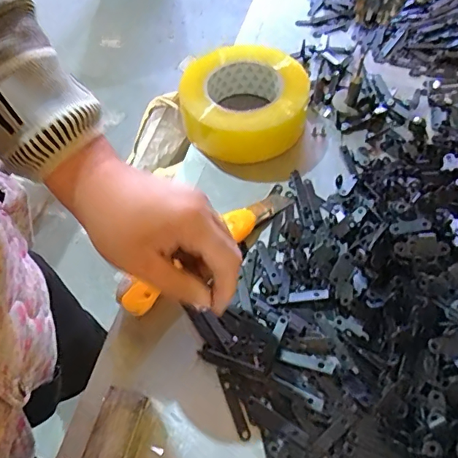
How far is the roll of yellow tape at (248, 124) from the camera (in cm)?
51.5
